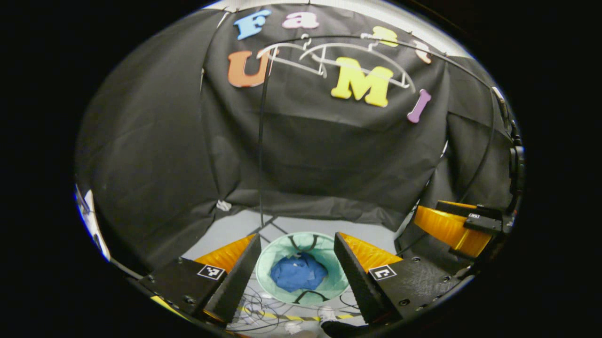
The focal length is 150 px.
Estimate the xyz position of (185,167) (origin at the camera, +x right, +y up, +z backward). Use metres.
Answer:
(-0.699, 0.029, -0.711)

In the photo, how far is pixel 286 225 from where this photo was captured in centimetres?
105.3

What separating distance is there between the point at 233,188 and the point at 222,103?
68.1 centimetres

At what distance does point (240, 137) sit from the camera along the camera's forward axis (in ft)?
2.77

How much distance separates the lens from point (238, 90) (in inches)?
26.01

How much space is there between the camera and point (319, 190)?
1.06 m

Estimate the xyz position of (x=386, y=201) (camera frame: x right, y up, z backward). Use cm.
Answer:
(66.1, -25.9, -100.1)

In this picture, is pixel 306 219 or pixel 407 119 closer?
pixel 407 119

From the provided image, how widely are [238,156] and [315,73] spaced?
73.8cm

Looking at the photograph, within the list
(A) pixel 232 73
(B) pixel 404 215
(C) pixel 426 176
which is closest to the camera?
(A) pixel 232 73

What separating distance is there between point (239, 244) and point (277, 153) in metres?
0.81

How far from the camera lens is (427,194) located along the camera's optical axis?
0.79 metres

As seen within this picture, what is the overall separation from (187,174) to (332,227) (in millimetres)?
1114

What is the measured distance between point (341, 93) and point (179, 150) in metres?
0.95

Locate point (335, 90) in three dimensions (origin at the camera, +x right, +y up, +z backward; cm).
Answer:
(17.6, 47.5, -65.5)

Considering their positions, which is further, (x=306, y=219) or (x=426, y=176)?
(x=306, y=219)

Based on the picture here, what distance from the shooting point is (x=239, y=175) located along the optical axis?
1.02 metres

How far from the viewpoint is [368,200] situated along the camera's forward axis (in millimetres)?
1060

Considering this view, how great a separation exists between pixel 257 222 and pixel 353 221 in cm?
75.7

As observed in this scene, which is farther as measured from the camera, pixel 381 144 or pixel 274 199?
pixel 274 199

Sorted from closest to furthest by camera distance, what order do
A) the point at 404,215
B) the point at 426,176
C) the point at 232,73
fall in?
the point at 232,73 → the point at 426,176 → the point at 404,215

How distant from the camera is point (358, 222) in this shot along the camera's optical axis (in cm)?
110.9

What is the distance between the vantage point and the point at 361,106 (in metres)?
0.69
